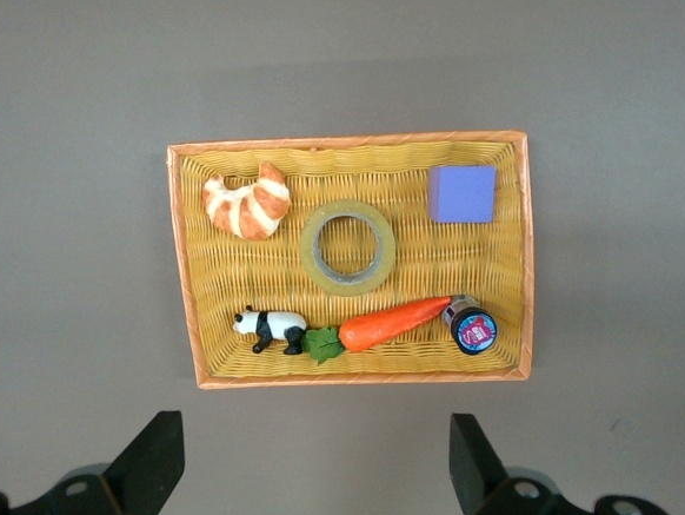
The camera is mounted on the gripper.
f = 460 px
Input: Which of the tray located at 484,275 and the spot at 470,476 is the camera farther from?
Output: the tray located at 484,275
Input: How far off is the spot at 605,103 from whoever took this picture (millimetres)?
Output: about 545 mm
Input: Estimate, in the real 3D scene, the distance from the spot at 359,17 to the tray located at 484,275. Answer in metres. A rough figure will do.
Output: about 0.34 m
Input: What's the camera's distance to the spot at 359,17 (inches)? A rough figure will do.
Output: about 21 in
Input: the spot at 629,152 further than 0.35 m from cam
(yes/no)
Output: yes
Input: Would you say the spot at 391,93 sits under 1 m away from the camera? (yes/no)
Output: yes
